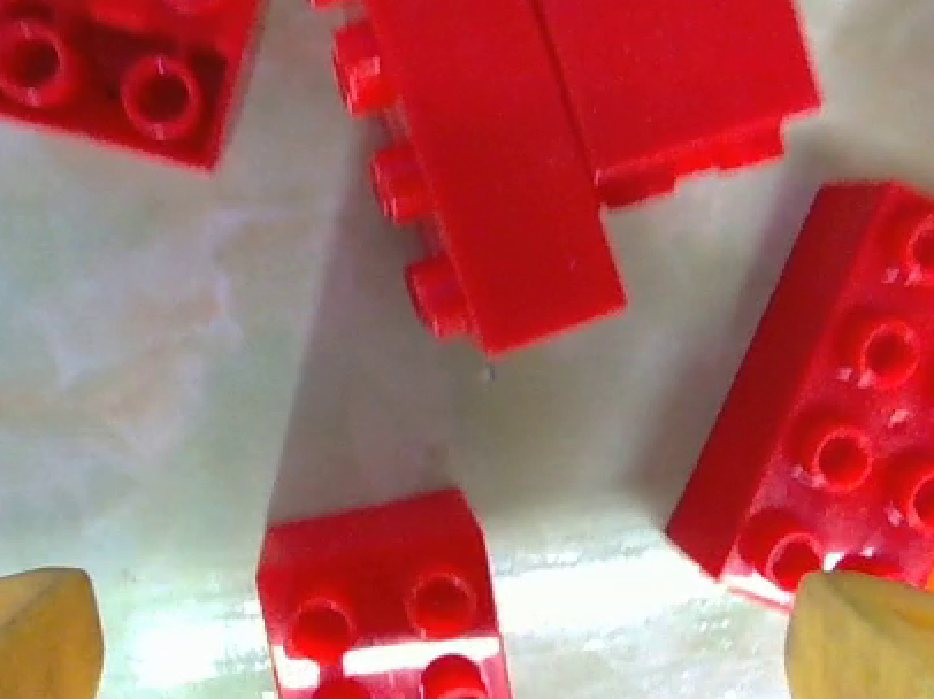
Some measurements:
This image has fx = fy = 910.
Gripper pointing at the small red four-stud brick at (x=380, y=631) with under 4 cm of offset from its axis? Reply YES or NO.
YES
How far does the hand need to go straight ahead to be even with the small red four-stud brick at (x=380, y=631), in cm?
Approximately 1.4 cm.
